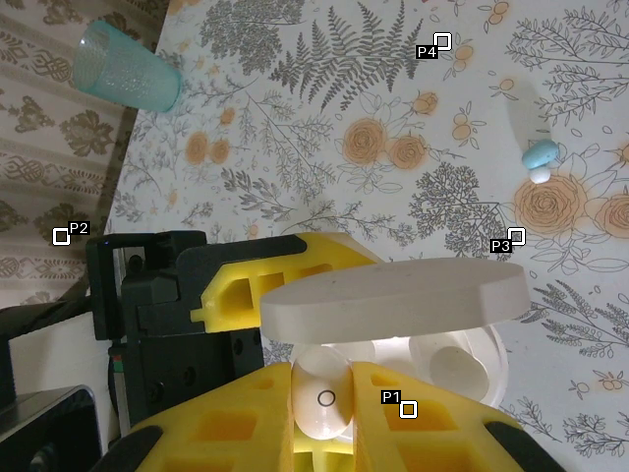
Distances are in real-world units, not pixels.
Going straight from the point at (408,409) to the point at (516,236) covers 22.0 cm.
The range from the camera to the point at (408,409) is 7.1 cm.
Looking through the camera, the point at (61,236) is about 57.5 cm away.
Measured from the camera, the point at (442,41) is 29.6 cm away.
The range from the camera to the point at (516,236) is 25.5 cm.
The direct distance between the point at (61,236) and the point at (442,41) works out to 58.1 cm.
